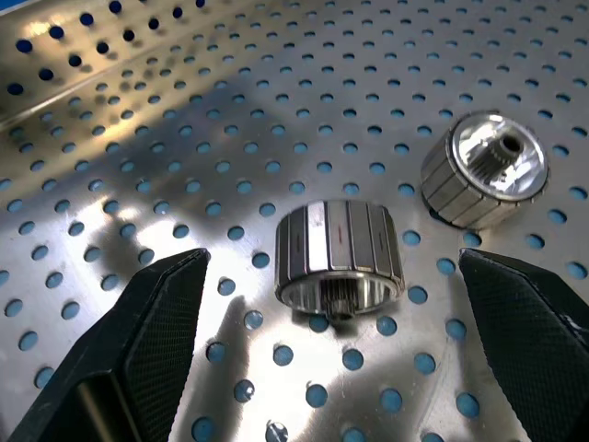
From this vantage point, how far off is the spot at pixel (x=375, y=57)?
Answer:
It's about 181 millimeters away.
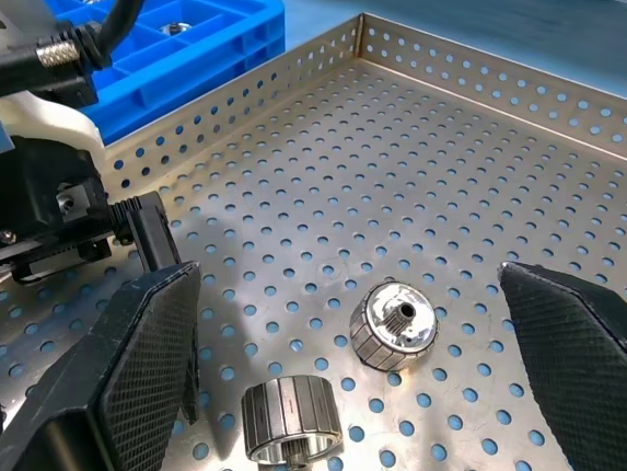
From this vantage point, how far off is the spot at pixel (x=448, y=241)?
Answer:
It's about 250 millimeters away.
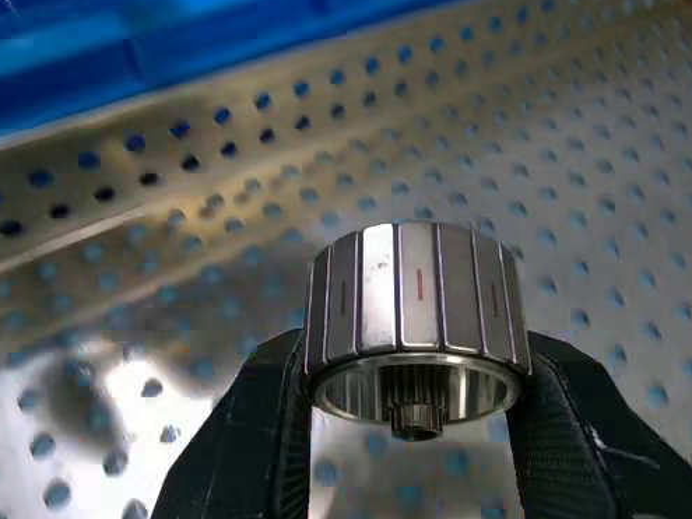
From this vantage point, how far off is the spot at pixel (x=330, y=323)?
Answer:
It's about 82 millimeters away.
